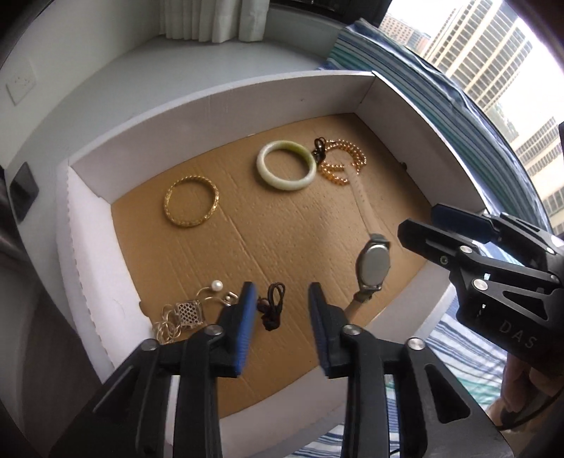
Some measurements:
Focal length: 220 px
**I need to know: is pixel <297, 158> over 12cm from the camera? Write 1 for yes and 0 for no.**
1

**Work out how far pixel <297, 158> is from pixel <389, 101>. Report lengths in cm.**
20.0cm

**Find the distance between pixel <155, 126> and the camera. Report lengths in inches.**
6.8in

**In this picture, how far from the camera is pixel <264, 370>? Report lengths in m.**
0.188m

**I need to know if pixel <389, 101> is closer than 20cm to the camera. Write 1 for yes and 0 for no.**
0

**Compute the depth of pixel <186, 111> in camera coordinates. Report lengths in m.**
0.182m

